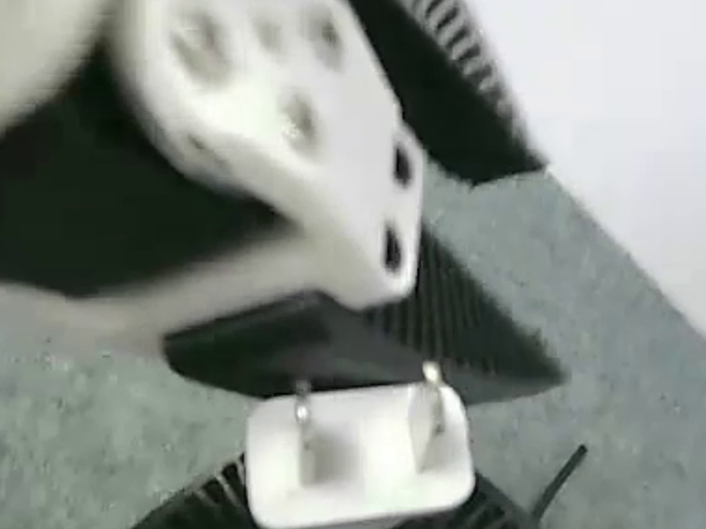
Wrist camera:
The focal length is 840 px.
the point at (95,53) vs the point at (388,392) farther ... the point at (388,392)
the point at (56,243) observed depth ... 3 inches
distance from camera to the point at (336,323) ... 4 inches
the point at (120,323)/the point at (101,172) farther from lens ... the point at (120,323)
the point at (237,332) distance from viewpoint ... 4 inches
